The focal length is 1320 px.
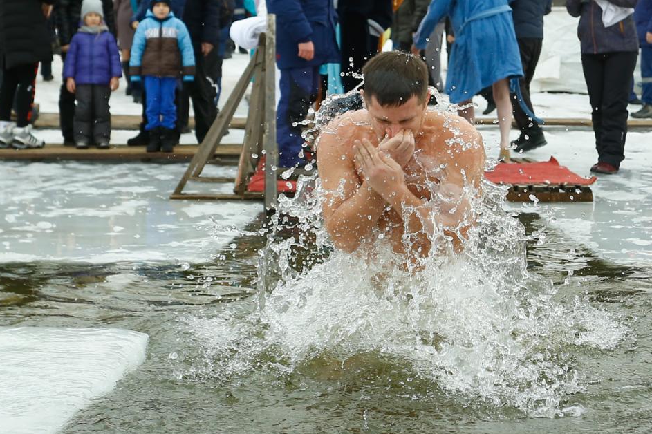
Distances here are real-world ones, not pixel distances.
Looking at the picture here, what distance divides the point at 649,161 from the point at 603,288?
4785mm

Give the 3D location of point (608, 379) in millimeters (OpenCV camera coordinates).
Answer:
(895, 514, 4190)

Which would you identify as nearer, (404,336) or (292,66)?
(404,336)

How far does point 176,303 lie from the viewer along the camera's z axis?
5.38m

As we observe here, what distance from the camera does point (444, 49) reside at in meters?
15.9

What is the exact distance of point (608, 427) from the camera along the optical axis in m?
3.69

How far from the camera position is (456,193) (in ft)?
15.2

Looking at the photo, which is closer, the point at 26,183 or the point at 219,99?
the point at 26,183

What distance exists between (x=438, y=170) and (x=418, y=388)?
89 centimetres

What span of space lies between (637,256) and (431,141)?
206cm

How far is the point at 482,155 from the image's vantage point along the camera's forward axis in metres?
4.70

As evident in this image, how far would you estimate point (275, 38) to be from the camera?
778 cm

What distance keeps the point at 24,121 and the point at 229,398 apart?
748 cm

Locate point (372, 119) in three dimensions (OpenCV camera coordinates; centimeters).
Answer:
(16, -34, 457)

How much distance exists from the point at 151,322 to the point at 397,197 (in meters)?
1.18

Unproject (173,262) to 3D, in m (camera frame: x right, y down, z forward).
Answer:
(-0.71, 0.21, 6.24)

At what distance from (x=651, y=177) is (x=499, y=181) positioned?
1.52 m

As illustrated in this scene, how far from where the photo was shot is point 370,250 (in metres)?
4.78

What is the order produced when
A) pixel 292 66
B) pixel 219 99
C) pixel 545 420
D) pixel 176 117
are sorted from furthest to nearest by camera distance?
pixel 219 99 > pixel 176 117 > pixel 292 66 > pixel 545 420

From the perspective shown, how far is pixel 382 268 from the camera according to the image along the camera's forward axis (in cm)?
478

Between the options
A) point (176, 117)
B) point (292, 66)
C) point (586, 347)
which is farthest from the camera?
point (176, 117)

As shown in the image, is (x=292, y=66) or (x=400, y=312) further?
(x=292, y=66)

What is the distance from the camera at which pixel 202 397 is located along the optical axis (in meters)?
4.05
